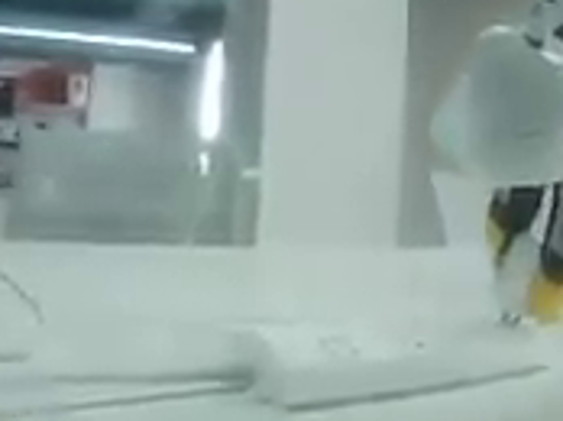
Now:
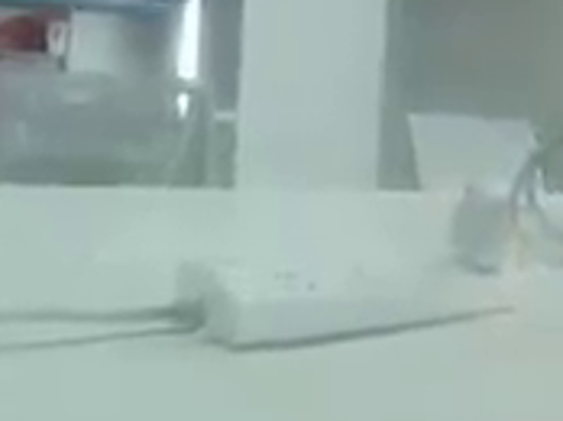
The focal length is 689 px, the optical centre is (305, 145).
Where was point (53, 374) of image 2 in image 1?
out of view
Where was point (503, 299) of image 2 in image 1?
[532, 357]
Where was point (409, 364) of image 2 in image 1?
[445, 420]
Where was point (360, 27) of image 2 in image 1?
[381, 81]
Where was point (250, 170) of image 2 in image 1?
[271, 226]
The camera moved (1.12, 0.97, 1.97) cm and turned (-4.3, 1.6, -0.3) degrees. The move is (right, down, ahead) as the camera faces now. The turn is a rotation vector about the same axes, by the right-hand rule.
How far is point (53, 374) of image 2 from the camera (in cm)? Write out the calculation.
Match in image 1: out of view, so can't triangulate
Depth by eye ≈ 25.5 cm
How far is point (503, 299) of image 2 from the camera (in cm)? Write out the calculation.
Match in image 1: (532, 357)
Lens distortion: too large to triangulate
Depth by eye ≈ 39.3 cm
